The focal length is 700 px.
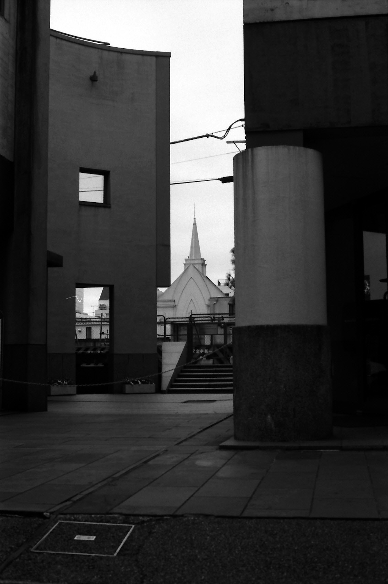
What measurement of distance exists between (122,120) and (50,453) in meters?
18.8

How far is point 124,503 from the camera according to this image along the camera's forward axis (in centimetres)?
579

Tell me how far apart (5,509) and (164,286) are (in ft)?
67.0

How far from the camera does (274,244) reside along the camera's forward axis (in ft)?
30.3

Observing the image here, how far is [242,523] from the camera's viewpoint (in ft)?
16.7

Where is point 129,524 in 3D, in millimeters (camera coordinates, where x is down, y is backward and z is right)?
(1708, -5160, -477)

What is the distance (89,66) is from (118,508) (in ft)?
73.4

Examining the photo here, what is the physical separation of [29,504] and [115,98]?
2187 cm

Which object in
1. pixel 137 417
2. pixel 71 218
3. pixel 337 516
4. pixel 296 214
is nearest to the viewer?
pixel 337 516

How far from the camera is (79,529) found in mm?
5070

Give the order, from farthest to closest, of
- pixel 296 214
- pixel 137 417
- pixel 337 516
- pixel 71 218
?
pixel 71 218, pixel 137 417, pixel 296 214, pixel 337 516

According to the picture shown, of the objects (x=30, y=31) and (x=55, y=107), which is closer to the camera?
(x=30, y=31)

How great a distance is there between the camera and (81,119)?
25.0 metres

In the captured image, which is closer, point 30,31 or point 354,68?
point 354,68

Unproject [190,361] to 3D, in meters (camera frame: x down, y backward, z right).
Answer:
(2.57, -26.05, -0.12)

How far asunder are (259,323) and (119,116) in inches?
718

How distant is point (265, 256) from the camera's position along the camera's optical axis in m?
9.27

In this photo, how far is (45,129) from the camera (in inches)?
663

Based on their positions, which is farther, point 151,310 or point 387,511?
point 151,310

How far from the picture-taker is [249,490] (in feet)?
20.4

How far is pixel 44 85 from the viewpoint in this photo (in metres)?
16.9

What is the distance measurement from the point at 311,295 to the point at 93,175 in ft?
57.3

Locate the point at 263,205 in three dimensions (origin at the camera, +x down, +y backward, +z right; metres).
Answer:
(-1.15, -9.36, 0.93)
